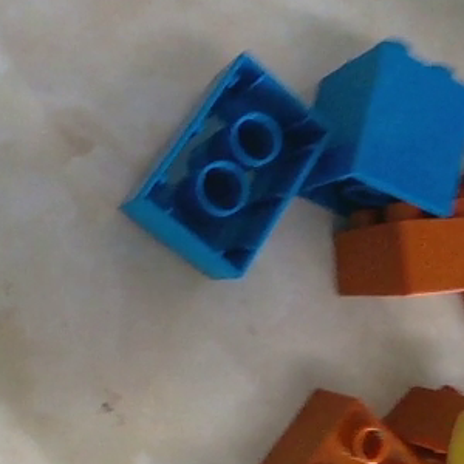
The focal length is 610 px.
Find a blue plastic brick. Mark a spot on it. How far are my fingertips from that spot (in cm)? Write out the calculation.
Where the fingertips would meet: pixel (193, 439), depth ≈ 9.4 cm
Blue plastic brick: pixel (240, 158), depth ≈ 15.1 cm
Forward = object depth − fingertip depth = 15.1 − 9.4 = 5.7 cm
Right of the fingertips ≈ 1.2 cm
Down from the fingertips ≈ -4.9 cm
Distance = √(forward² + right² + down²) = √(5.7² + 1.2² + (-4.9)²) = 7.6 cm
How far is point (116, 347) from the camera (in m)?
0.156
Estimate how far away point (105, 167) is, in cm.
16.1
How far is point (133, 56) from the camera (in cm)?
16.8
